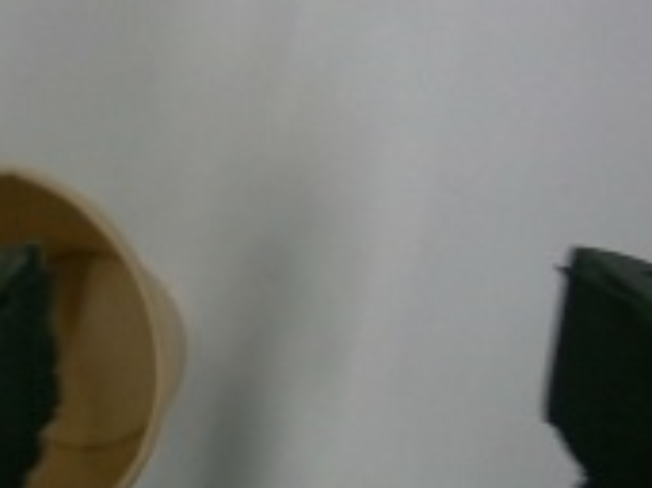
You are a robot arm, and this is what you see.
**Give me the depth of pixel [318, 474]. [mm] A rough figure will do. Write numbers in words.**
Two hundred twenty-four millimetres.

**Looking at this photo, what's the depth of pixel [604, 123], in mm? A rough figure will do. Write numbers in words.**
Two hundred thirty millimetres.

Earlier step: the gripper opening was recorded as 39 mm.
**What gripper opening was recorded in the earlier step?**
39 mm

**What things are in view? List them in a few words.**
A brown cup, two dark gripper fingers, a pale surface

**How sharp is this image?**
The image is blurry and low in detail.

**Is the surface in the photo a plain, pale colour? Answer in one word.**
Yes

